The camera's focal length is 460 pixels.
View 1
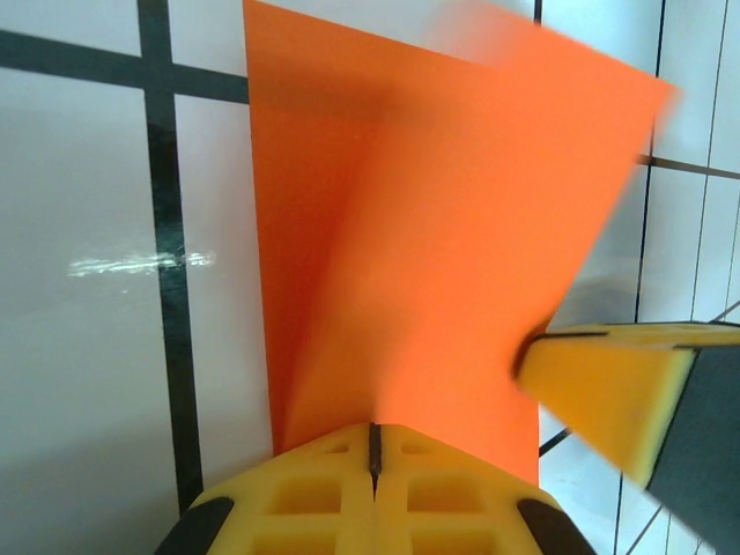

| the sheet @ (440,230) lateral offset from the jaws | Right by 15 mm |
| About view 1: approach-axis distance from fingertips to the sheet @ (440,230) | 30 mm |
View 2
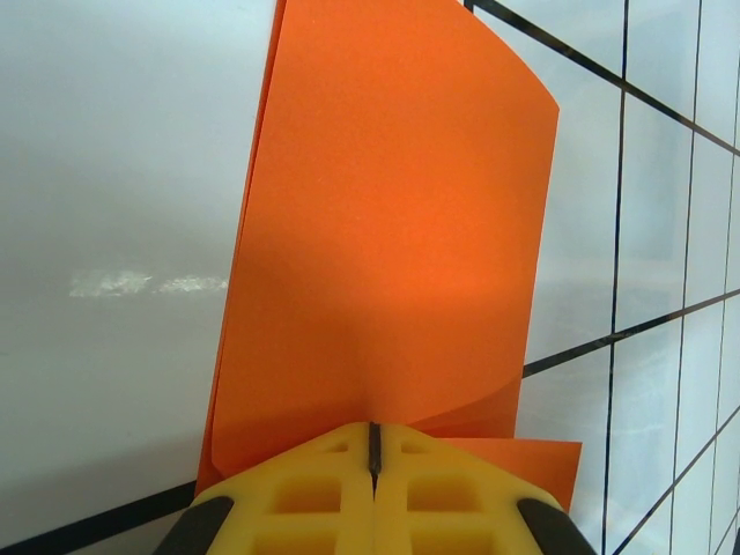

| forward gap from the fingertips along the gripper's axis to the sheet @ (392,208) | 26 mm |
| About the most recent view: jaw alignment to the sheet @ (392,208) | Right by 4 mm and up by 42 mm |
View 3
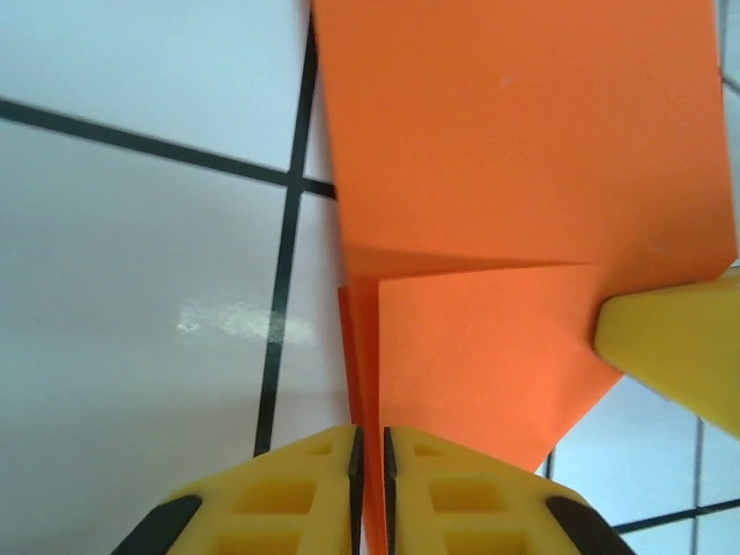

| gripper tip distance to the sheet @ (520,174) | 92 mm |
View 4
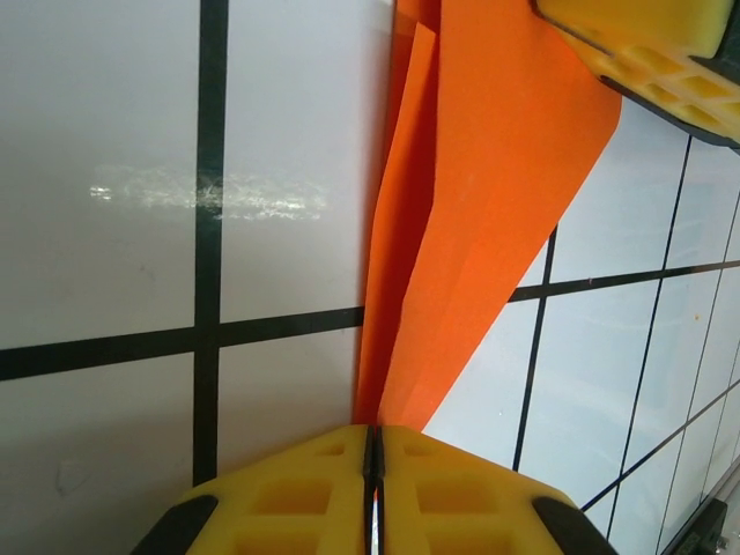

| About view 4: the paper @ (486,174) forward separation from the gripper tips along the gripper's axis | 34 mm |
